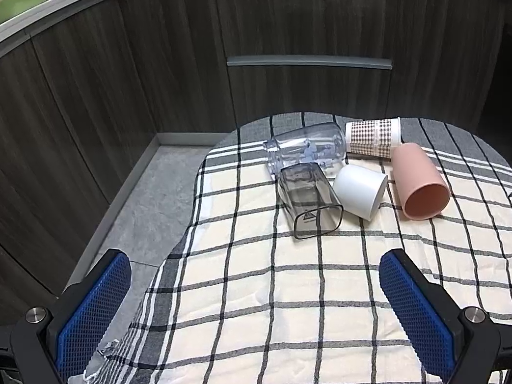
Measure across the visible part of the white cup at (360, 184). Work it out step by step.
Actual span ≈ 6.4 cm
Edges: (348, 212), (368, 169)
Apparent span = √((368 − 348)² + (212 − 169)²) = 47 px
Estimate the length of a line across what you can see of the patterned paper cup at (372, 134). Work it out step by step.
Actual span ≈ 6.2 cm
Edges: (372, 120), (374, 157)
Apparent span = √((374 − 372)² + (157 − 120)²) = 37 px
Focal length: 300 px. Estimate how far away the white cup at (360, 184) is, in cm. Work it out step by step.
Depth = focal length × actual span ÷ apparent span = 300 × 6.4 ÷ 47 = 40.9 cm
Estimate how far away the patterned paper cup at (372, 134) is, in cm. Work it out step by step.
Depth = focal length × actual span ÷ apparent span = 300 × 6.2 ÷ 37 = 50.3 cm
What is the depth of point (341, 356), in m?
0.271
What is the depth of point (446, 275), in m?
0.322
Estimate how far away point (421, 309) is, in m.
0.073
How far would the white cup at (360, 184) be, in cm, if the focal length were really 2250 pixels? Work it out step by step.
Depth = focal length × actual span ÷ apparent span = 2250 × 6.4 ÷ 47 = 306.4 cm
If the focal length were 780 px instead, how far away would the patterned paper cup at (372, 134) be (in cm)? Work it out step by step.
Depth = focal length × actual span ÷ apparent span = 780 × 6.2 ÷ 37 = 130.7 cm
